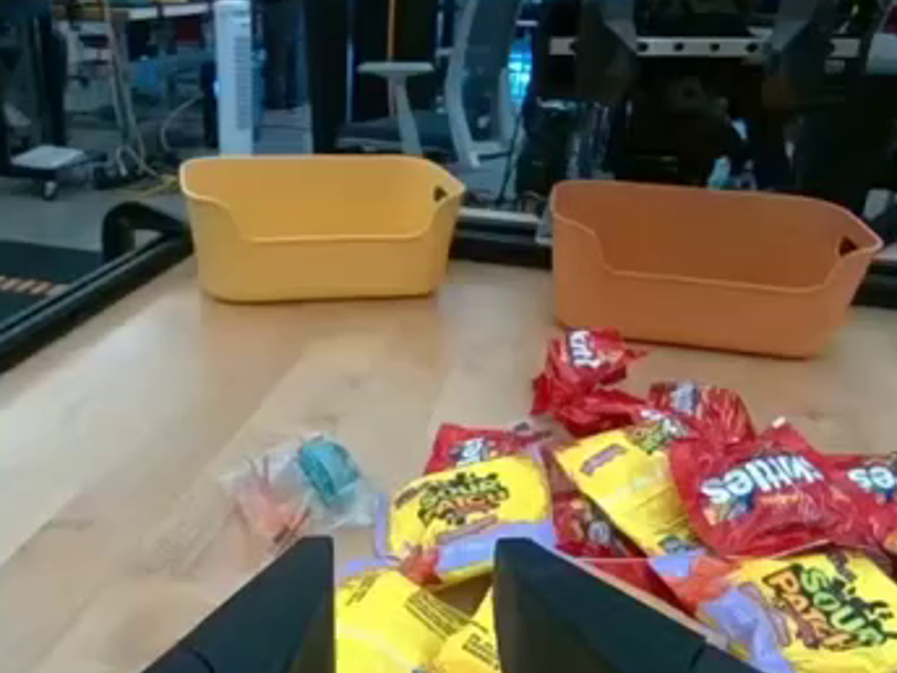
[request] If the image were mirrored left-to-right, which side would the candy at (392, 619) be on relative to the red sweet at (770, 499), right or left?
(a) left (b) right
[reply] b
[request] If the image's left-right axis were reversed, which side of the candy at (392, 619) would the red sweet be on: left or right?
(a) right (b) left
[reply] b
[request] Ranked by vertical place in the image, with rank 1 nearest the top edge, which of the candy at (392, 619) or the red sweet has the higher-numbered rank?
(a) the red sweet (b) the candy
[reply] b
